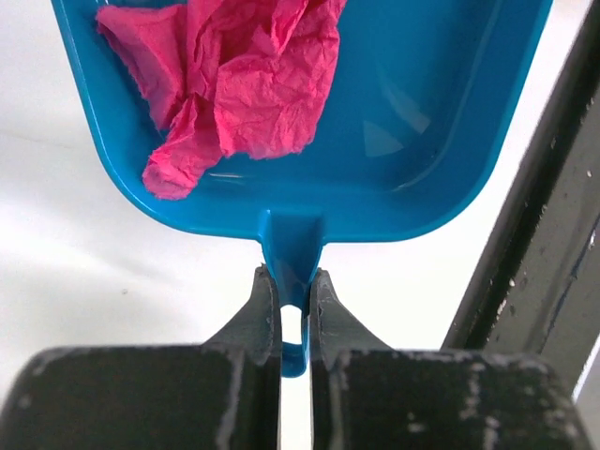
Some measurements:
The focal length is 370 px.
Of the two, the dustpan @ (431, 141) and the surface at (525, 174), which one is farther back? the surface at (525, 174)
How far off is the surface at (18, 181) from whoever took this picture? ~25.8 cm
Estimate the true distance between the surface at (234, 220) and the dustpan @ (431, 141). ~7.0 cm
